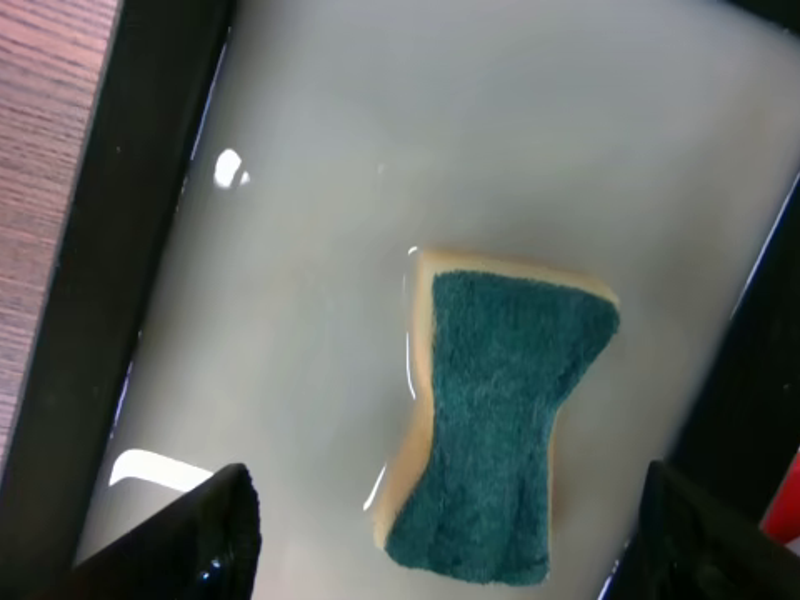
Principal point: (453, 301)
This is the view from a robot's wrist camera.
### Identify the sponge and give its position relative to the camera as x, y, z in cm, using the axes x right, y down, z forward.
(1.6, 0.6, 13.8)

